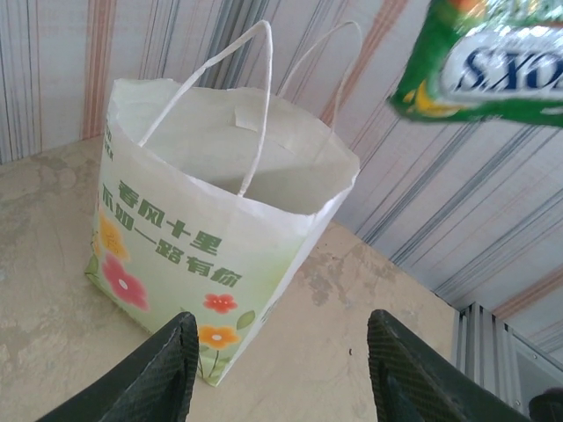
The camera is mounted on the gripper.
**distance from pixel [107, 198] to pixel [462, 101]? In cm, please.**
25.1 cm

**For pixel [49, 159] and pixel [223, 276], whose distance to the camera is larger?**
Pixel [49, 159]

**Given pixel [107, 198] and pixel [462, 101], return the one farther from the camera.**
Pixel [107, 198]

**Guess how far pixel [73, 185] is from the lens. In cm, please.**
49.2 cm

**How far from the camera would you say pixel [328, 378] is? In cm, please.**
45.0 cm

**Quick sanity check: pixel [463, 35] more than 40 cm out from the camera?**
No

